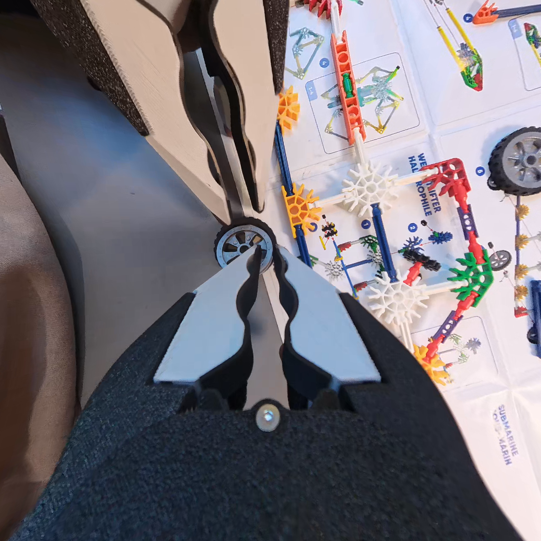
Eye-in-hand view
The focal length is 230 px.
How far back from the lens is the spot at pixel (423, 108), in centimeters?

About 16 cm

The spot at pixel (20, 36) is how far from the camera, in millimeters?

About 169 mm

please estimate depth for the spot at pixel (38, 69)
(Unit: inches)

About 7 in

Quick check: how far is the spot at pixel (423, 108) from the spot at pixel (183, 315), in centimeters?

About 21 cm

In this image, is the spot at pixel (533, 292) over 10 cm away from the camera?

Yes

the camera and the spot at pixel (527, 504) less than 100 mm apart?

No

